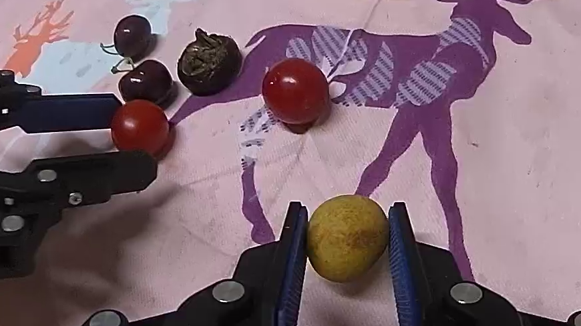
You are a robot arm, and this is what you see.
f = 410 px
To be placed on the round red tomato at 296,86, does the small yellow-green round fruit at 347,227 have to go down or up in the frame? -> up
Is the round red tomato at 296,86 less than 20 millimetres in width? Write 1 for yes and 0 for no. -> 0
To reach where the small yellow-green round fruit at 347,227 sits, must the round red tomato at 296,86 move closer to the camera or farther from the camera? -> closer
